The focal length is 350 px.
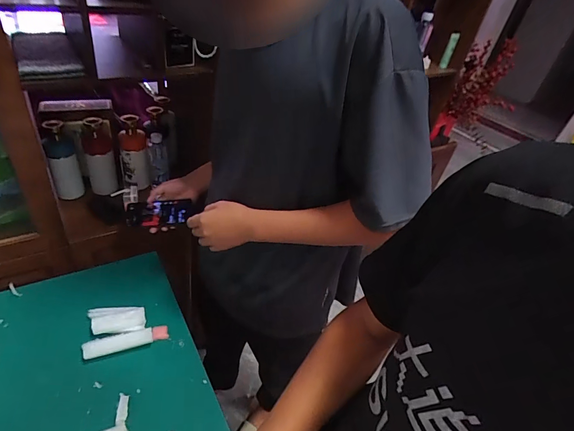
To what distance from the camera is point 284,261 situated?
26.53 inches

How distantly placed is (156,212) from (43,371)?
0.389 m

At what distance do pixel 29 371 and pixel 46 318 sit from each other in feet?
0.364

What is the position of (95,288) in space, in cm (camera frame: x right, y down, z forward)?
(-44.2, 17.0, 76.2)

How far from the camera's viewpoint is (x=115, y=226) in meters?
0.841

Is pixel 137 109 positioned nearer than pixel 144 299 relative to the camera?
No

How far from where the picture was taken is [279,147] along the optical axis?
1.781 ft

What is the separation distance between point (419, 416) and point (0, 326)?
0.806m

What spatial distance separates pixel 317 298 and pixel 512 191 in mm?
562

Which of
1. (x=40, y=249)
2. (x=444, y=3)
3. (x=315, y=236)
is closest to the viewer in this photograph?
(x=315, y=236)

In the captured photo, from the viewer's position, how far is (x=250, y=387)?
1.372m

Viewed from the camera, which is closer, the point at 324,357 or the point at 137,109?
the point at 324,357

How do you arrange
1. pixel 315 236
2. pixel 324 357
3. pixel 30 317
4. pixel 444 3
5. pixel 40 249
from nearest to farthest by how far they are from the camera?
pixel 324 357
pixel 315 236
pixel 30 317
pixel 40 249
pixel 444 3

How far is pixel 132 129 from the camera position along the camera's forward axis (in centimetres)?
89.3

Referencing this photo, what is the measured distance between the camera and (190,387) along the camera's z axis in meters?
0.660

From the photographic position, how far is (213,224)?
0.599m

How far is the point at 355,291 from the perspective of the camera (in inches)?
31.85

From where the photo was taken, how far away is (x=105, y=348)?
672 mm

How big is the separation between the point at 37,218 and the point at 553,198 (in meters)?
0.886

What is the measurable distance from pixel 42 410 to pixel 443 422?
2.215 ft

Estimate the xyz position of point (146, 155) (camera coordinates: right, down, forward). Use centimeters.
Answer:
(-38.7, -16.4, 92.3)

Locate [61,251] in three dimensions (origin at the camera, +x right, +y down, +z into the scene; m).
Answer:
(-0.544, 0.087, 0.787)

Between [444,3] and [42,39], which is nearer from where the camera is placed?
[42,39]
